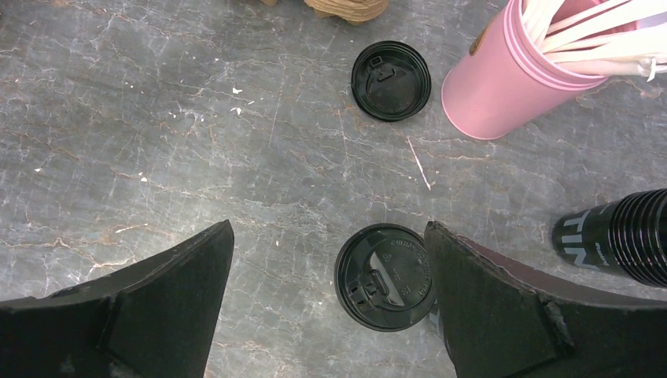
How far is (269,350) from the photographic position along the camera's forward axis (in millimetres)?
355

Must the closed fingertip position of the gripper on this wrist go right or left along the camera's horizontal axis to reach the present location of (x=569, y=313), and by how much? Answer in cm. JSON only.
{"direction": "right", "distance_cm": 4.4}

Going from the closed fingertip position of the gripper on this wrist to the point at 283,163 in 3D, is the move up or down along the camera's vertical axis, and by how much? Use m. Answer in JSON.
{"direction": "up", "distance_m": 0.047}

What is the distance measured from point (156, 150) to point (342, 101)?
22.0 cm

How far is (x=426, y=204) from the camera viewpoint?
398 mm

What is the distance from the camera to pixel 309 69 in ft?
1.35

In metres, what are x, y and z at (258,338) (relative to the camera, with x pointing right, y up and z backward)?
(-0.077, -0.156, -0.356)

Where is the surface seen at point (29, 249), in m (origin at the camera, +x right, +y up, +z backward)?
(-0.314, -0.061, -0.349)

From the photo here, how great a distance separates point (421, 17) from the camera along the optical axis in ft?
1.44

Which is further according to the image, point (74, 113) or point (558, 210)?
point (558, 210)

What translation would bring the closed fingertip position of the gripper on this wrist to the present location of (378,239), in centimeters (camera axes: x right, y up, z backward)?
(4.1, -2.5, -13.4)

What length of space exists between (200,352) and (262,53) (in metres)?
0.37

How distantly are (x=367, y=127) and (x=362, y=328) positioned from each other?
0.747ft

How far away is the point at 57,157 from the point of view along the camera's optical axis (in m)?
0.37

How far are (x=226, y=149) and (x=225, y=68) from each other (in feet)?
0.32

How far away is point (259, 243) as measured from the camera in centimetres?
37.2

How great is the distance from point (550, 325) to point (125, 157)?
0.42 m

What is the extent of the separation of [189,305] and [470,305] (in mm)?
85

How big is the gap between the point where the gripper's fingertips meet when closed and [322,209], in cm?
23.6

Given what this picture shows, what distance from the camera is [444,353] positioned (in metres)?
0.37

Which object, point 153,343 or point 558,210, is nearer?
point 153,343

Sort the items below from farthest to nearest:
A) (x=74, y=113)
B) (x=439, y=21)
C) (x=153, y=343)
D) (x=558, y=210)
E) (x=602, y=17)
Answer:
(x=439, y=21) → (x=558, y=210) → (x=74, y=113) → (x=602, y=17) → (x=153, y=343)

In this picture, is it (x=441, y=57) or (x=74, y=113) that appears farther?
(x=441, y=57)

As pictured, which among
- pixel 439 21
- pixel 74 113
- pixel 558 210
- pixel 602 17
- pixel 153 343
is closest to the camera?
pixel 153 343

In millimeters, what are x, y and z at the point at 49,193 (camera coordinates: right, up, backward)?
(-302, -3, -360)

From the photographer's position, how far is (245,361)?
351 millimetres

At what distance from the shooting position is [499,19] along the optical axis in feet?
0.99
